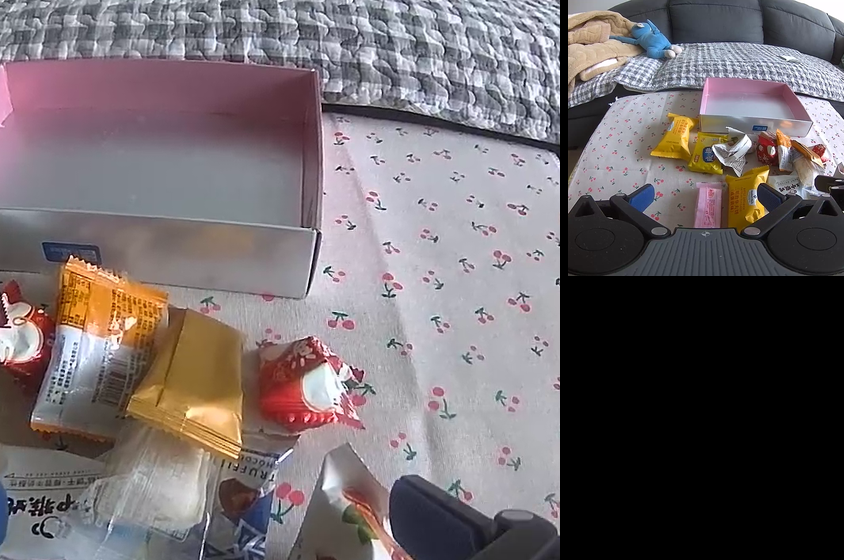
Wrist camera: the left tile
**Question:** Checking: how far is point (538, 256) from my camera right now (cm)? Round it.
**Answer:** Maybe 37 centimeters.

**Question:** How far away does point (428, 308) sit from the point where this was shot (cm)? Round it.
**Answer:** The camera is 32 centimeters from point (428, 308).

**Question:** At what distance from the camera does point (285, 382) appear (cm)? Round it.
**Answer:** I'd estimate 23 centimeters.

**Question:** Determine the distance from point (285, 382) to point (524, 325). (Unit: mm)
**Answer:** My estimate is 166 millimeters.

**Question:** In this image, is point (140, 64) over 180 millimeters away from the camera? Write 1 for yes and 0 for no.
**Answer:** 1

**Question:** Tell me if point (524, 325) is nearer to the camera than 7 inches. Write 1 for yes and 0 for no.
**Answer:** 0

